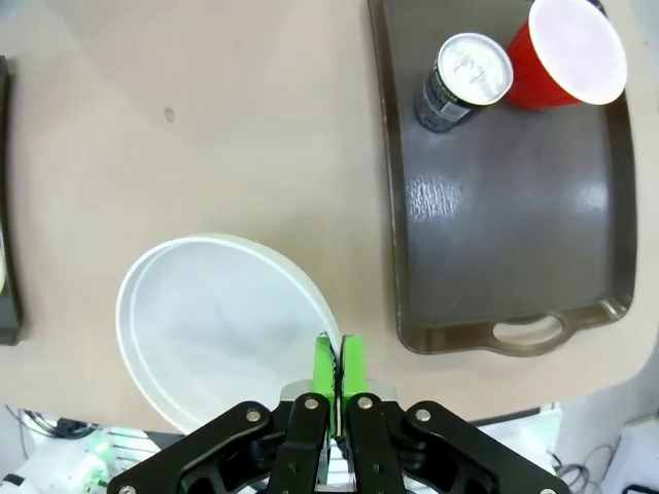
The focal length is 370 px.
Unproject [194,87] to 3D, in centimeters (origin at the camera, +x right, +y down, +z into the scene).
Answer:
(-13.5, -16.5, 32.8)

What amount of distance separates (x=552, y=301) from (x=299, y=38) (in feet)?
1.241

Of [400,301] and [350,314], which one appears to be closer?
[400,301]

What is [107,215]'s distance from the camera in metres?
0.347

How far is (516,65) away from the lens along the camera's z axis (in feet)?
0.858

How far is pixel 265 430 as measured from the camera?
100mm

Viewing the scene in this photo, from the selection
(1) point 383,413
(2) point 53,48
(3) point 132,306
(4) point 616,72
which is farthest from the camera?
(2) point 53,48

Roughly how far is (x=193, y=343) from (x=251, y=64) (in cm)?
27.1

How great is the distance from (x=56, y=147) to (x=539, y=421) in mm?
792

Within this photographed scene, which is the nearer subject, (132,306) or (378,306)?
(132,306)

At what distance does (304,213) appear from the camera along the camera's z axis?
0.346 meters

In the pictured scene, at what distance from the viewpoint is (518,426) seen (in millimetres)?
507

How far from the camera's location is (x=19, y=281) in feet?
1.178

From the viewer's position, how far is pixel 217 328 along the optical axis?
0.182m

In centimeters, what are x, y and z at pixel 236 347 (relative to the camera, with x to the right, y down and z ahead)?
(-4.9, 4.8, 18.6)

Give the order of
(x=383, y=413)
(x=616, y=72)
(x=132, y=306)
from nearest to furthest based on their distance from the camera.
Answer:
(x=383, y=413) → (x=132, y=306) → (x=616, y=72)

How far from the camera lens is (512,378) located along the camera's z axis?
0.372 metres

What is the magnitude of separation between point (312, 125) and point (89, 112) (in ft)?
0.825

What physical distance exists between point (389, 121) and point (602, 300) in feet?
1.044

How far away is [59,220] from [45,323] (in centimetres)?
13.5

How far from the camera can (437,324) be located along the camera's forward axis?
35.9cm

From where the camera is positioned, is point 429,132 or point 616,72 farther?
point 429,132

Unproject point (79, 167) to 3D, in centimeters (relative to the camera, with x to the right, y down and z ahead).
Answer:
(-27.6, -9.6, 33.9)
